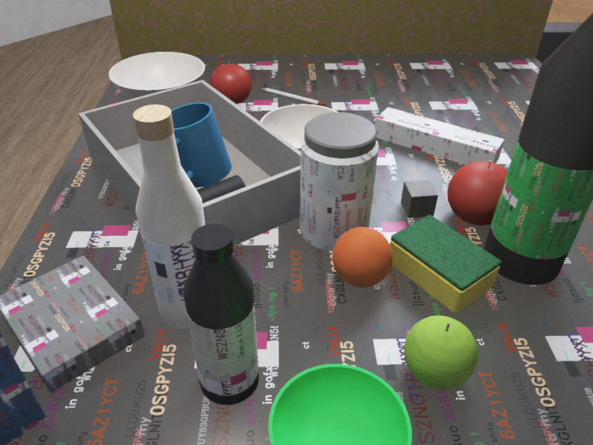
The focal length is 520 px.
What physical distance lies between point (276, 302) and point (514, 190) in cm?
28.0

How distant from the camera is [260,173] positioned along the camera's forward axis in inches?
29.99

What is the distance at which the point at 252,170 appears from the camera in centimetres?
76.8

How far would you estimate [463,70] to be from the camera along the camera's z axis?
41.93 inches

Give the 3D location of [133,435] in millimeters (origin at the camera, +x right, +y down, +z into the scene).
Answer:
(-141, 184, 452)

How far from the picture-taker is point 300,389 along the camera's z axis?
465 millimetres

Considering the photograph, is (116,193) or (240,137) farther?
(240,137)

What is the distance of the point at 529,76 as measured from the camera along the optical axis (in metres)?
1.045

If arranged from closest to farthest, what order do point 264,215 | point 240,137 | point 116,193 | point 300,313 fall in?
point 300,313 < point 264,215 < point 116,193 < point 240,137

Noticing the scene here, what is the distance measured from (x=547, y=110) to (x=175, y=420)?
17.33 inches

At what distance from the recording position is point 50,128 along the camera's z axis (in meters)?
2.416

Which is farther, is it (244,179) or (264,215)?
(244,179)

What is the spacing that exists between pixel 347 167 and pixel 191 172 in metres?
0.218

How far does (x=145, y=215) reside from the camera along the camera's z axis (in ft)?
1.501

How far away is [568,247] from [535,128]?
15.0cm

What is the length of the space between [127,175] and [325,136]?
25.5cm

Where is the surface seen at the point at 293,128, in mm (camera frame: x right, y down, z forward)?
(-4, -150, 839)

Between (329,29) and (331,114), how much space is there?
0.567 m

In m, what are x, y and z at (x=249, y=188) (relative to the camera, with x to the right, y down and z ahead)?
(-0.055, -0.040, 0.610)

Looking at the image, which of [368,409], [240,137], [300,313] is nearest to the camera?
[368,409]

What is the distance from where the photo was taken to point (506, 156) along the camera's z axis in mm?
808

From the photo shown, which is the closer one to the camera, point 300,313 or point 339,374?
point 339,374

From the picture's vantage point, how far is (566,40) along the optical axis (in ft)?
1.556
